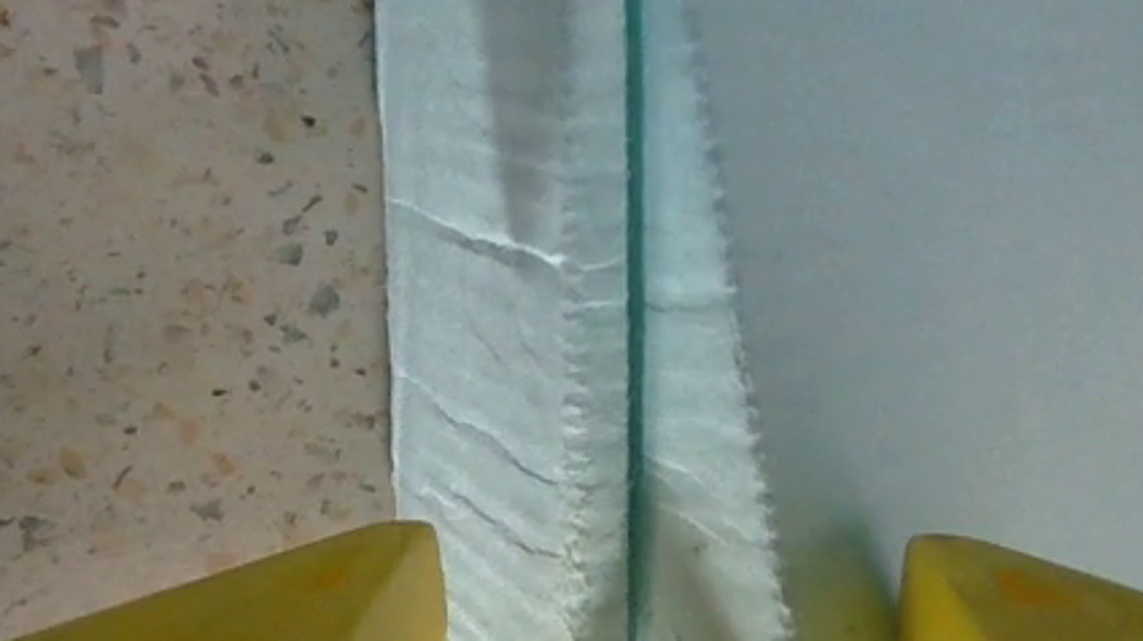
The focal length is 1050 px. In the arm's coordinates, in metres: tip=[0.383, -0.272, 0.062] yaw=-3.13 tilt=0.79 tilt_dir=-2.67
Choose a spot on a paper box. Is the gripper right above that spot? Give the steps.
Paper box: pixel (979, 176)
Where the gripper would land: (669, 585)
Error right in the picture ≈ 0.040 m
Error up in the picture ≈ 0.034 m
Picture right, in the arm's axes = (cos(yaw), sin(yaw)) = (cos(-3.13), sin(-3.13)) = (-1.000, -0.012)
Picture up, in the arm's axes = (-sin(yaw), cos(yaw)) = (0.012, -1.000)
Move = error right × picture right + error up × picture up = 0.040 × (-1.000, -0.012) + 0.034 × (0.012, -1.000) = (-0.040, -0.034) m
Target = tip + move = (0.383, -0.272) + (-0.040, -0.034) = (0.343, -0.306) m
Distance to move = √((-0.040)² + (-0.034)²) = 0.052 m
Lined up (within 0.02 m)? 0.052 ≥ 0.02, so no
